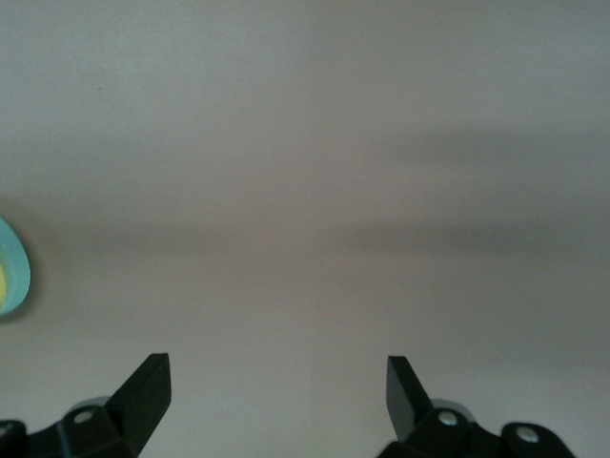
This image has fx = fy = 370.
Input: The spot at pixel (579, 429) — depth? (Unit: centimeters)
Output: 48.9 centimeters
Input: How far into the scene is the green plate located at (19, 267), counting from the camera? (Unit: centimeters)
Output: 45.4 centimeters
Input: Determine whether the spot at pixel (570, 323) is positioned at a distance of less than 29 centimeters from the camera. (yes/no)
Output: no
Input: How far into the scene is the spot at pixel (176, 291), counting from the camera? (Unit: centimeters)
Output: 45.9 centimeters
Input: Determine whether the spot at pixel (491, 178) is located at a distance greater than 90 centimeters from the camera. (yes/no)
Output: no
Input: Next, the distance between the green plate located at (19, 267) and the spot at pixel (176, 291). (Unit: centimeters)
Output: 19.7 centimeters
